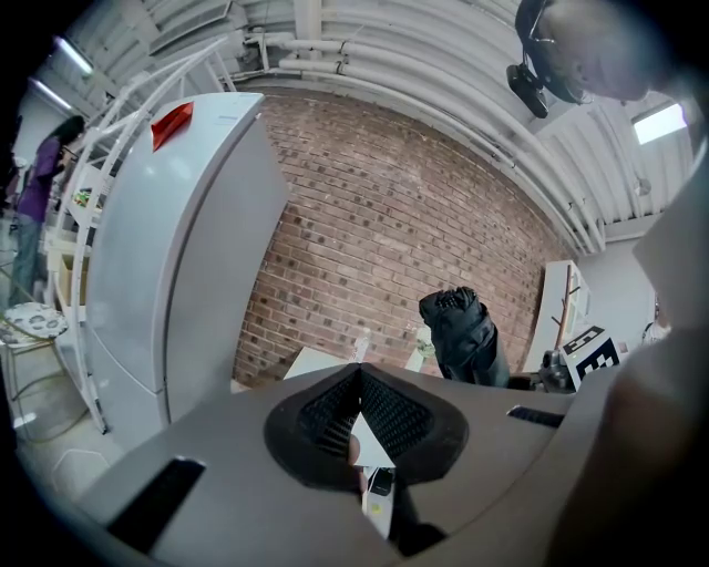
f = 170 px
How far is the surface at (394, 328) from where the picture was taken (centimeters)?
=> 89.4 centimetres
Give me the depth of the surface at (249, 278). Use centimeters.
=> 68.7 centimetres
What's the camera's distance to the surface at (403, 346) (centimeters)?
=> 89.7 centimetres
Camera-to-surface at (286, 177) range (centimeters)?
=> 84.0 centimetres
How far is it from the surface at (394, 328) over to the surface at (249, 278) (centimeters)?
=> 77.4 centimetres
